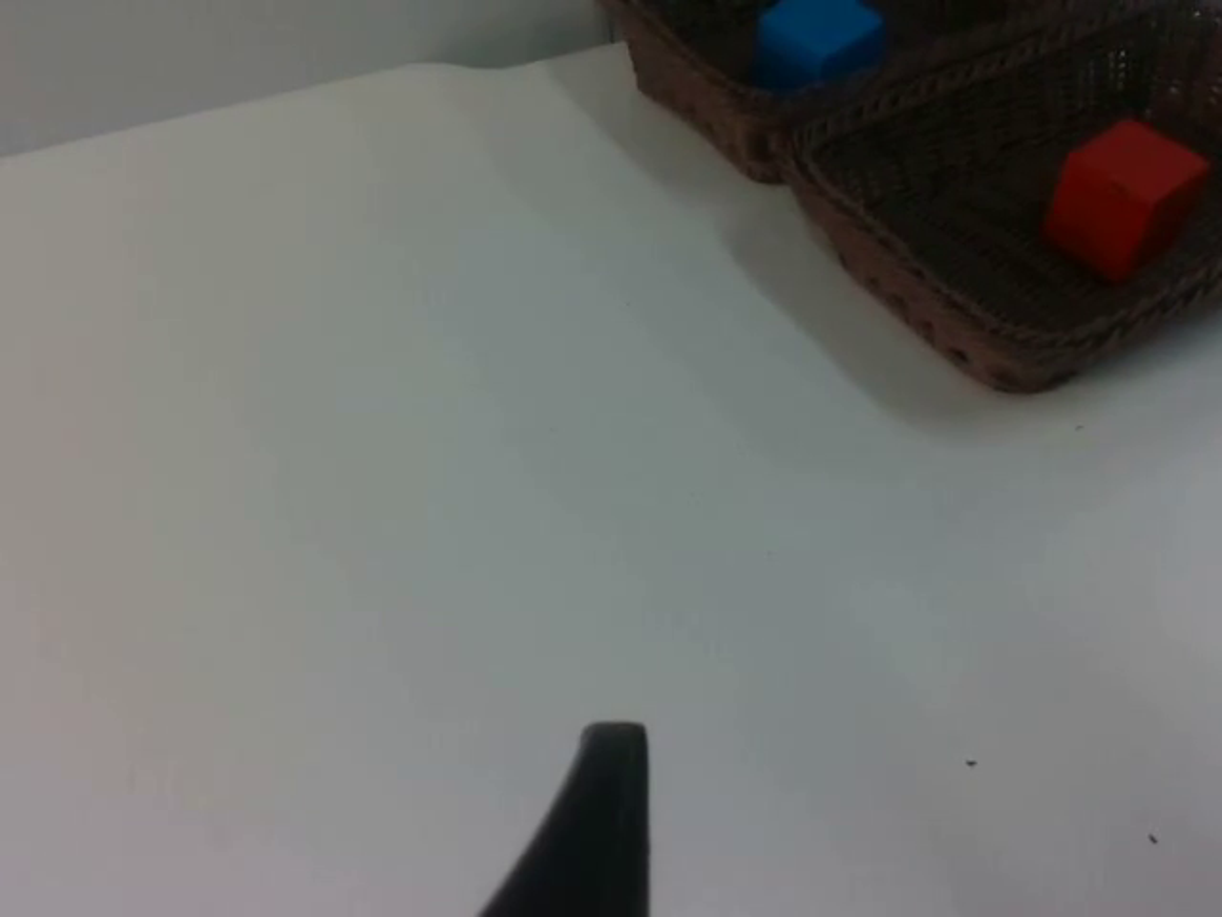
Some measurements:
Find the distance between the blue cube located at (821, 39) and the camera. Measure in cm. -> 63.1
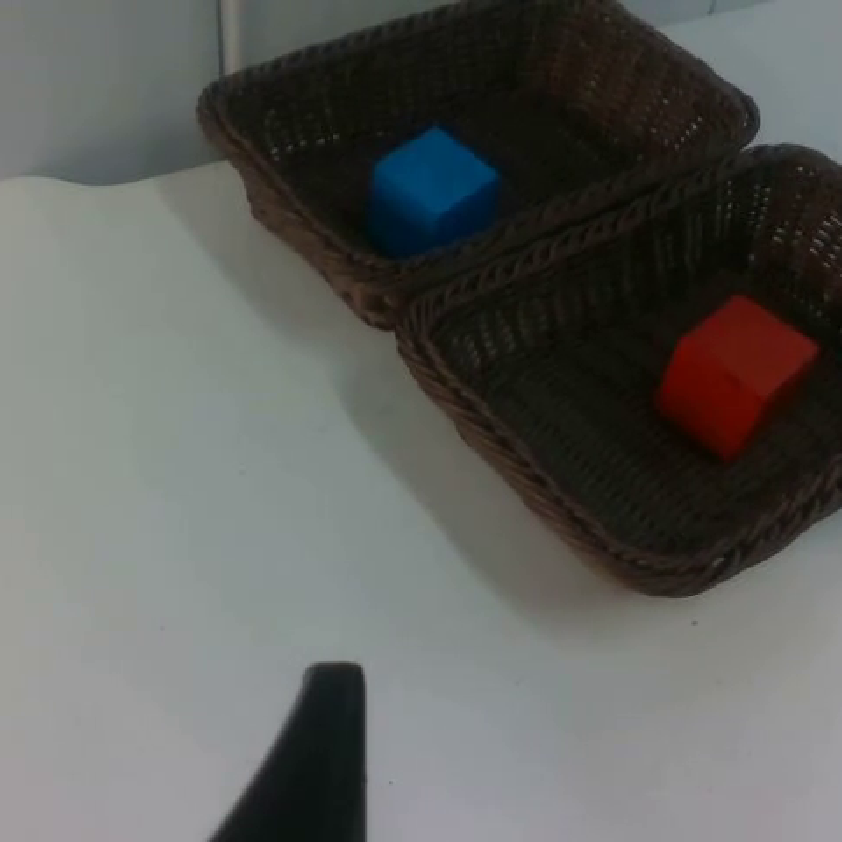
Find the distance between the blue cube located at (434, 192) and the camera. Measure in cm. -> 57.1
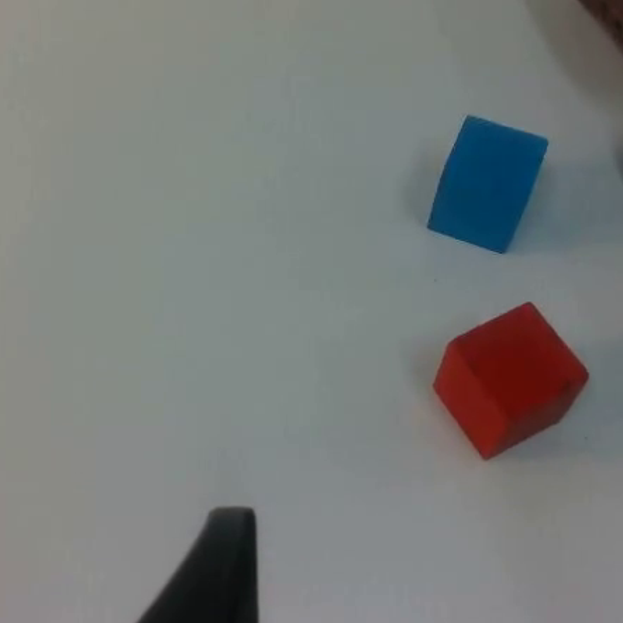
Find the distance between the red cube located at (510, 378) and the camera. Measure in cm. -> 40.9
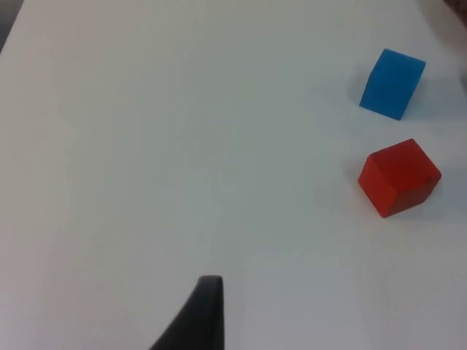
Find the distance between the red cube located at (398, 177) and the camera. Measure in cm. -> 41.1
